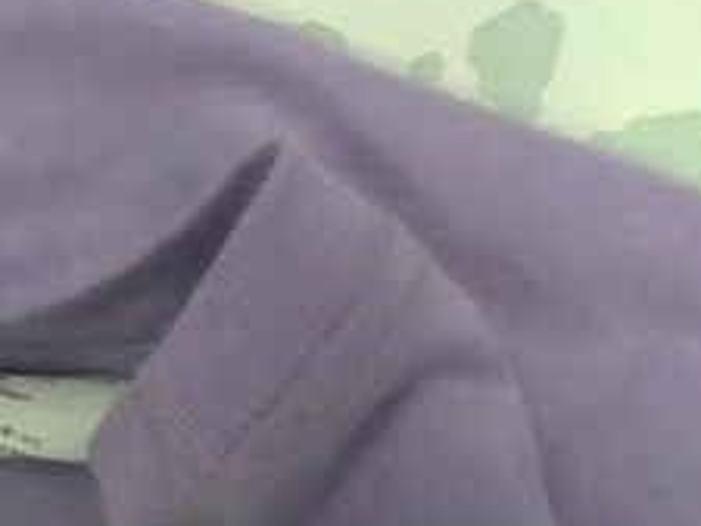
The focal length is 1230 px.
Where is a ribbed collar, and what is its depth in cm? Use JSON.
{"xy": [291, 325], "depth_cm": 15.6}
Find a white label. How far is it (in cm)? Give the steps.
Position in the image: (10, 415)
Opposite edges: (13, 459), (16, 375)
Span in pixels = √((16 - 13)² + (459 - 375)²) = 84 px
Physical span ≈ 1.2 cm
Distance = focal length · physical span / span in pixels = 1230 · 1.2 / 84 = 17.6 cm
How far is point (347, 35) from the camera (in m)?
0.194
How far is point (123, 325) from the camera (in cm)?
17.4
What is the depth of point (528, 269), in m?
0.188
